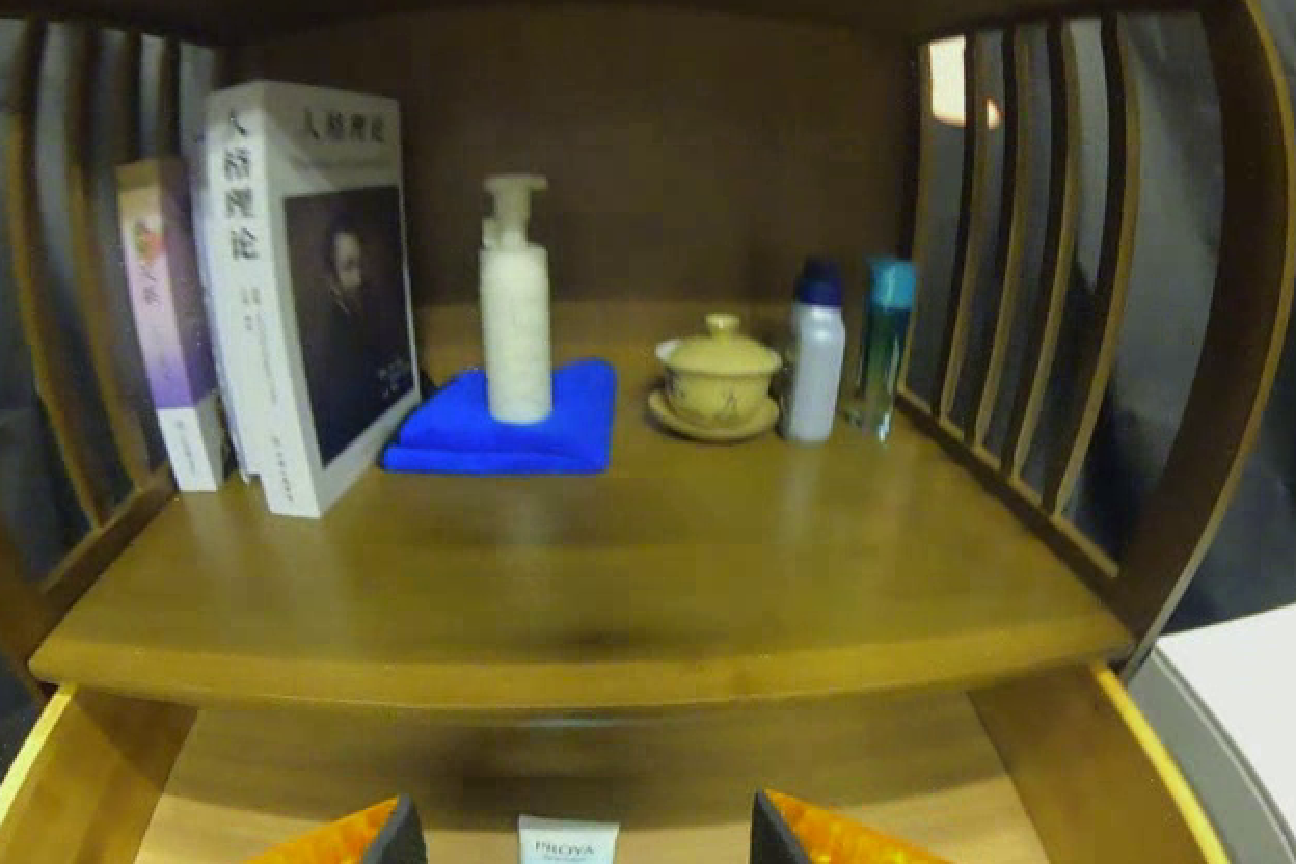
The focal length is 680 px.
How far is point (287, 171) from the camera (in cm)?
26.4
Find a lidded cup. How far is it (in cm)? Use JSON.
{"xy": [719, 376], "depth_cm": 40.1}
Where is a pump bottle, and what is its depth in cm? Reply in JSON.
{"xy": [516, 304], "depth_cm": 39.4}
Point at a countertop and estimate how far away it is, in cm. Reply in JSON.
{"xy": [584, 588], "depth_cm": 30.4}
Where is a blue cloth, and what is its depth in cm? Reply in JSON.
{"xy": [499, 443], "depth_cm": 40.2}
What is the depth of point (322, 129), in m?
0.281
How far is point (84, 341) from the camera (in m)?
0.280
